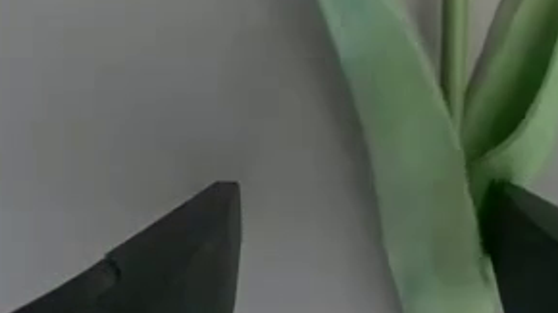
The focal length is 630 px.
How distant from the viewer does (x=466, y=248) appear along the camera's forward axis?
10.3cm

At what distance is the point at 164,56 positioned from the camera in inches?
4.22

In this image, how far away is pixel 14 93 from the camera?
4.34 inches

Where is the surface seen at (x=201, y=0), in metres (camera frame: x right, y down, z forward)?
(-0.013, -0.027, 0.105)

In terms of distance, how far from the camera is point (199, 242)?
0.266 ft

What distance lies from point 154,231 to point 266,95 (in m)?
0.034

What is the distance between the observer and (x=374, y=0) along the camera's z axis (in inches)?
3.75

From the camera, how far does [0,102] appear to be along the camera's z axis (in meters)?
0.111

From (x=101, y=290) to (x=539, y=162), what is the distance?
76 mm

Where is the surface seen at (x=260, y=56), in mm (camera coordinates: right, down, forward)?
(-3, -17, 106)

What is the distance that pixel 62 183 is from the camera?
0.114 m

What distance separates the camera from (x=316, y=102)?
0.107 metres

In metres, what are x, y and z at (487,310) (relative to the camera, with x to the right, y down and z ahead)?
(0.036, 0.026, 0.107)

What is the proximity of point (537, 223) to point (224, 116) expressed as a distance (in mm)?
54

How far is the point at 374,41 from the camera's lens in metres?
0.097

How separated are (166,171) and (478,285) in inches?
2.24

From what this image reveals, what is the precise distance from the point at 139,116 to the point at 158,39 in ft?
0.046
